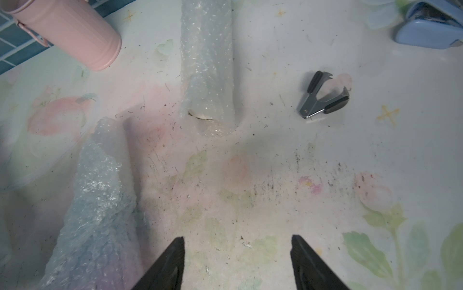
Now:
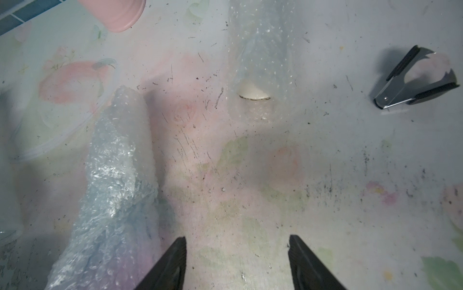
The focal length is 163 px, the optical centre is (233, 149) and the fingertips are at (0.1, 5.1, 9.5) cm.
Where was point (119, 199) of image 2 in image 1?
[105, 208]
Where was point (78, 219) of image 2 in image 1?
[66, 229]
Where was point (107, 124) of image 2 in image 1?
[95, 148]
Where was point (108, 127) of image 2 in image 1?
[96, 150]
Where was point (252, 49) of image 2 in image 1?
[193, 84]
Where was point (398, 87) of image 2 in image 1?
[312, 102]
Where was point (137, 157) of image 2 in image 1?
[121, 172]
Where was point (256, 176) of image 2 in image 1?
[214, 182]
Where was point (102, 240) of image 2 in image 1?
[90, 243]
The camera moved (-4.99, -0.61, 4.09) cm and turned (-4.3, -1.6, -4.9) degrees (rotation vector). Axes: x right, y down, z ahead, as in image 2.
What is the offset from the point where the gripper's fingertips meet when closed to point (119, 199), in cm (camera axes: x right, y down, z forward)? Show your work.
In image 1: (105, 208)
Lens distortion: small
Without the rotation = (105, 208) rotated by (4.3, 1.6, 4.9) degrees = (111, 183)
Parallax in y = 183 - 199 = -16 px
Pixels from centre = 183 - 149 = 34 px
Depth = (focal length * move down - pixels from centre * move ahead) / parallax = (163 * (-0.61) - 34 * 4.09) / (-16) = (-99.43 - 139.06) / (-16) = -238.49 / (-16) = 14.9 cm
Right of the camera: about -10.4 cm
Down from the camera: about 4.2 cm
From the fingertips = (right, down, depth) - fingertips = (-10.4, 4.2, 14.9) - (0.1, 5.1, 9.5) = (-10.5, -0.9, 5.4) cm
Would the fingertips close on that exact spot? no
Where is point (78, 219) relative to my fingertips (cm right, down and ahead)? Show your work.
In image 1: (66, 229)
Lens distortion: small
Without the rotation = (66, 229) rotated by (4.3, 1.6, 4.9) degrees = (74, 199)
Parallax in y = 199 - 219 = -20 px
Pixels from centre = 199 - 149 = 50 px
Depth = (focal length * move down - pixels from centre * move ahead) / parallax = (163 * (-0.61) - 50 * 4.09) / (-20) = (-99.43 - 204.5) / (-20) = -303.93 / (-20) = 15.2 cm
Right of the camera: about -14.5 cm
Down from the camera: about 6.0 cm
From the fingertips = (right, down, depth) - fingertips = (-14.5, 6.0, 15.2) - (0.1, 5.1, 9.5) = (-14.6, 0.9, 5.7) cm
Would the fingertips close on that exact spot? no
